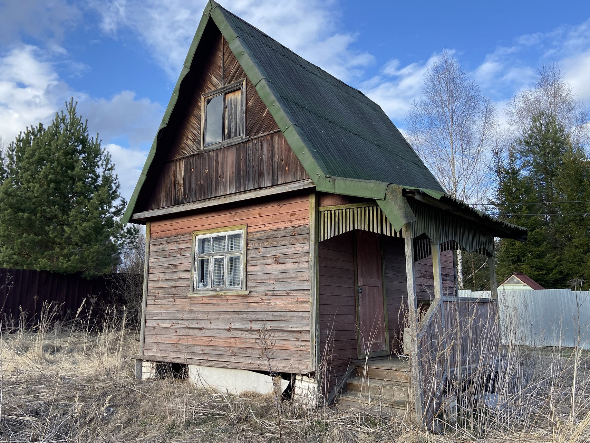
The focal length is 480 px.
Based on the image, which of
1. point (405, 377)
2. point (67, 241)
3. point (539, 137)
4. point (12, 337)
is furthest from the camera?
point (539, 137)

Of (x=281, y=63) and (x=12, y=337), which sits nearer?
(x=281, y=63)

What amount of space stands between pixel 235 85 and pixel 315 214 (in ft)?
9.62

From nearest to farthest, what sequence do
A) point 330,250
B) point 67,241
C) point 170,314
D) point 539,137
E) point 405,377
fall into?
point 405,377 → point 330,250 → point 170,314 → point 67,241 → point 539,137

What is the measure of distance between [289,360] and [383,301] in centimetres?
224

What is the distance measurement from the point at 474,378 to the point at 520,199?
877 inches

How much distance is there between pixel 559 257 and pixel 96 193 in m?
20.7

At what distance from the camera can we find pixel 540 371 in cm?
741

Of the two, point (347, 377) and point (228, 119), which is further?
point (228, 119)

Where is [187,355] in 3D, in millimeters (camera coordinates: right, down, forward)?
(-1845, 2296, 8254)

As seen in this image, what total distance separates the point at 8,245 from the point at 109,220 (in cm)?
281

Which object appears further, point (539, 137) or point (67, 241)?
point (539, 137)

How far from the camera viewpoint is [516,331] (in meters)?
5.71

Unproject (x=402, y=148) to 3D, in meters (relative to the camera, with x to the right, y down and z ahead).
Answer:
(2.47, -1.68, 11.11)

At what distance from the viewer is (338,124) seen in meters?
8.49

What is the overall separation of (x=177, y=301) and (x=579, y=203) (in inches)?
820

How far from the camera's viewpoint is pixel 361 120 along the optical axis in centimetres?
1008

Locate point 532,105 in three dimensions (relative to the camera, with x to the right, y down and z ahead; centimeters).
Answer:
(1327, -648, 2703)

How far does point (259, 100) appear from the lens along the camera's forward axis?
7831mm

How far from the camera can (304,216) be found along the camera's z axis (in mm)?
7002

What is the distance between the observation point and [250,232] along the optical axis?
7661mm

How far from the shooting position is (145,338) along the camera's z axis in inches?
358

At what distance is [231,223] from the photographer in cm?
799
